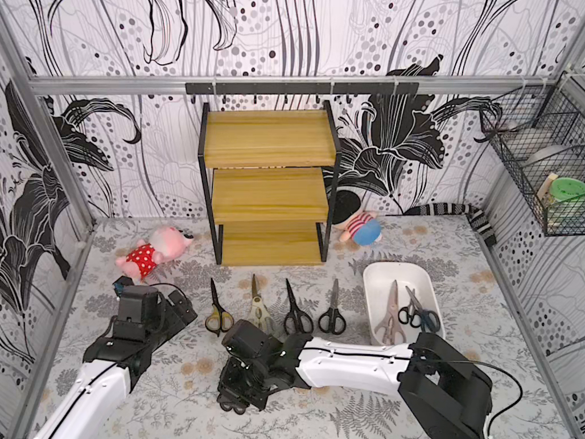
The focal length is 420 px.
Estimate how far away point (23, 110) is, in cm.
95.5
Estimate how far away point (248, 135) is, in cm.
92.7
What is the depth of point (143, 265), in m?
1.06
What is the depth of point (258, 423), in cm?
86.3
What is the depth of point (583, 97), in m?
0.85
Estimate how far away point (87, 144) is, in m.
1.07
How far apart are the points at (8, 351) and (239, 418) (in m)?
0.52
